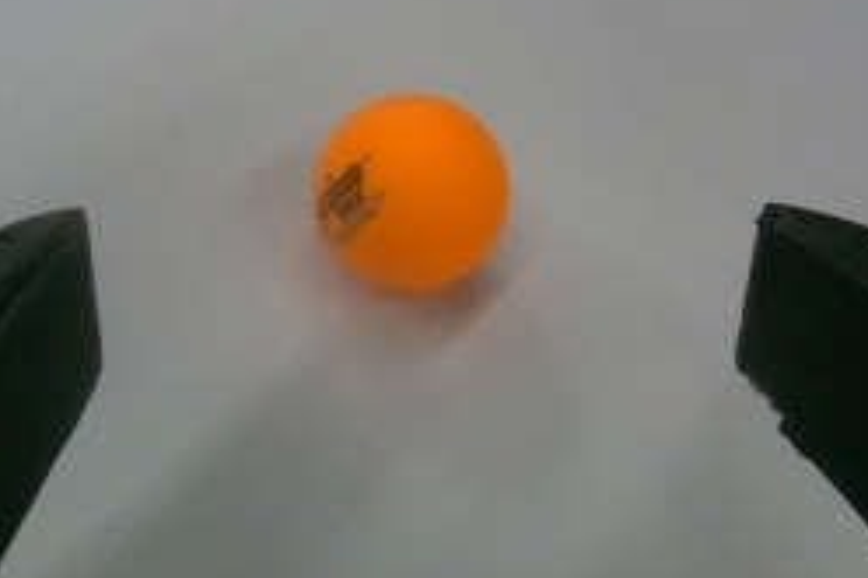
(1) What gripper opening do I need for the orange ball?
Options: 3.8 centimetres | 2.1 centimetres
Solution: 3.8 centimetres
